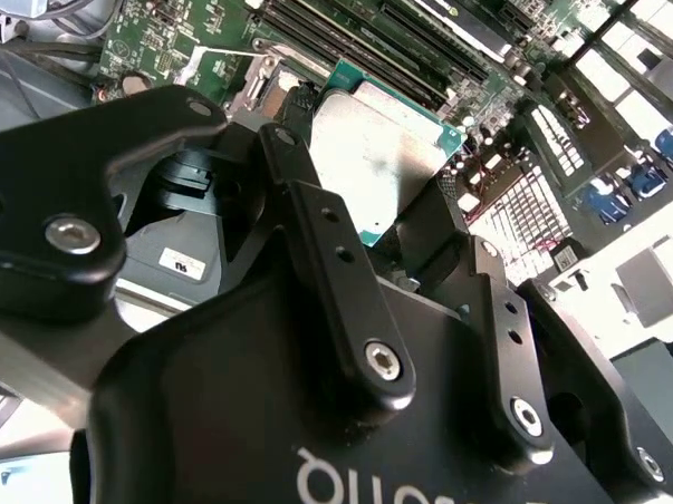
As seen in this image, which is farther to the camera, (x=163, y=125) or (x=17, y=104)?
(x=17, y=104)

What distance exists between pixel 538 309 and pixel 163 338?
4.00 inches

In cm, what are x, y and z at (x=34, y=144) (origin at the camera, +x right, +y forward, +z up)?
(-5.0, 7.2, 1.8)

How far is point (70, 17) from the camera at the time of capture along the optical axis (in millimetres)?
311

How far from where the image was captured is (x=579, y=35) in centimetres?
28.9

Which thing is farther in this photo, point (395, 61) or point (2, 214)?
point (395, 61)

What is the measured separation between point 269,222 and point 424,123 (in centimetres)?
7.6

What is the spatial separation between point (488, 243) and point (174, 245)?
0.241 meters

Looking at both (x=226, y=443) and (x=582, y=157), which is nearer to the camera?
(x=226, y=443)

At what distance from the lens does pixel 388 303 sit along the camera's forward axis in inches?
3.67

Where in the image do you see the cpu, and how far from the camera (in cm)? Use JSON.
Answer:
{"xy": [384, 151], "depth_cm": 14.8}

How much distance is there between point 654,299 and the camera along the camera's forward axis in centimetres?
31.3

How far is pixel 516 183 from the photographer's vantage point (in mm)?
334

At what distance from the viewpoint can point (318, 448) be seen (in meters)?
0.062

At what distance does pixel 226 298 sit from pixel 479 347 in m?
0.053

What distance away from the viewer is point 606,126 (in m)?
0.247

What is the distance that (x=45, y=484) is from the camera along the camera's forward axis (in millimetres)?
357

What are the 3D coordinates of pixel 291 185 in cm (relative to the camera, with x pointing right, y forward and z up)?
(-1.0, 9.5, 1.4)
